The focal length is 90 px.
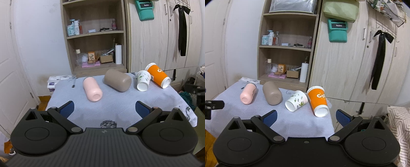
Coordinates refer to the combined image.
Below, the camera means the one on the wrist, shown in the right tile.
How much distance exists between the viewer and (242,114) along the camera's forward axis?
1.017 ft

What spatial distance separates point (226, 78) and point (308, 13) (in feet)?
5.156

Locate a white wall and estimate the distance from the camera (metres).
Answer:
(243, 38), 0.972 metres

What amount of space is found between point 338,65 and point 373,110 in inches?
27.39

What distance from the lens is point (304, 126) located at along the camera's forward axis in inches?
13.00

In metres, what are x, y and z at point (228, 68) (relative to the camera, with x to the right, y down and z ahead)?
(-1.288, -0.335, 1.162)

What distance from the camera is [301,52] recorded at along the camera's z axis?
38.71 inches

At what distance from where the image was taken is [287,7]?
0.547 m

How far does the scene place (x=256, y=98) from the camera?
1.401 feet

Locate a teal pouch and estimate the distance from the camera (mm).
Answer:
(338, 30), 546 mm

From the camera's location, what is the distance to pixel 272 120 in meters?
0.110

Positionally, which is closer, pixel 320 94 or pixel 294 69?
pixel 320 94

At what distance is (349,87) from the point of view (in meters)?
0.762

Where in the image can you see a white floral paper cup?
[296, 102]

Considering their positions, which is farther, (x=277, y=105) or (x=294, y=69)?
(x=294, y=69)

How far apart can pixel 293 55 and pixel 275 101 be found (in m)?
0.747

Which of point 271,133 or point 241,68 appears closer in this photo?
point 271,133

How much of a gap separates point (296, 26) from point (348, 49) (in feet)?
2.001

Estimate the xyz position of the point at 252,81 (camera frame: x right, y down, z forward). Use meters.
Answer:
(-0.643, -0.094, 1.025)

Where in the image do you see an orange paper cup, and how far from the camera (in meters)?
(318, 101), 0.389 meters

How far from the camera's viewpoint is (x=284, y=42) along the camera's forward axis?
94.5cm
